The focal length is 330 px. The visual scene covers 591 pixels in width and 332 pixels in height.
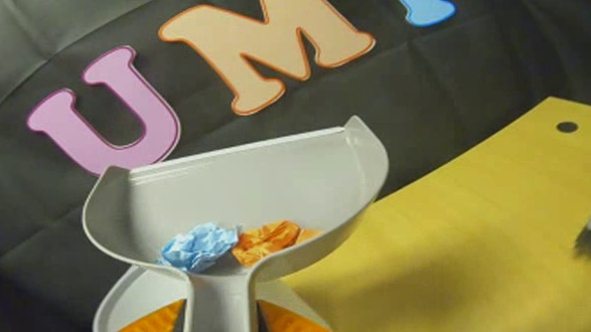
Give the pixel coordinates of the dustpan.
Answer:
[239, 194]

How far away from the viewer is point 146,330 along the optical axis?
9.0 centimetres

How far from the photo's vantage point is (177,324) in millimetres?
99

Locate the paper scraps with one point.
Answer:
(229, 243)

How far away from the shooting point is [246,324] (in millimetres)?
99

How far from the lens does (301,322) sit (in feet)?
0.36
